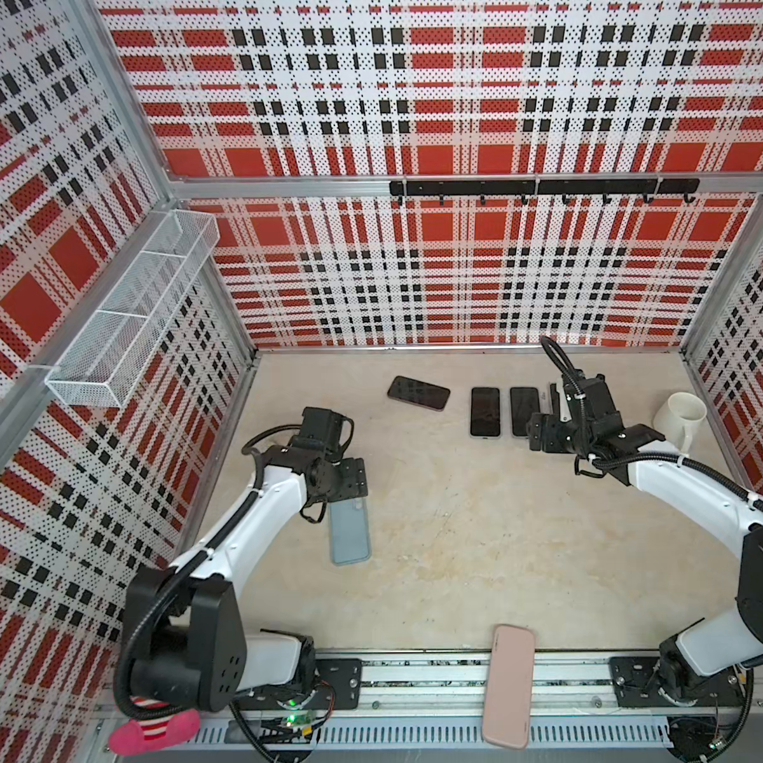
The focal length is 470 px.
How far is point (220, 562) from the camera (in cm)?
45.3
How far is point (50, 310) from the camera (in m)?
0.675
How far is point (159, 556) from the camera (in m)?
0.900
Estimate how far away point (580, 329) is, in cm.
125.7
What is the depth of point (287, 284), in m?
1.119
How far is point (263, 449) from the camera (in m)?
1.038
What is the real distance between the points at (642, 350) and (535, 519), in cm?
60.6
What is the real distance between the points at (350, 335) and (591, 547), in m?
0.797
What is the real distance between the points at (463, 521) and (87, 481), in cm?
63.7
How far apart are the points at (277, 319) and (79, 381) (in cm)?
56.8
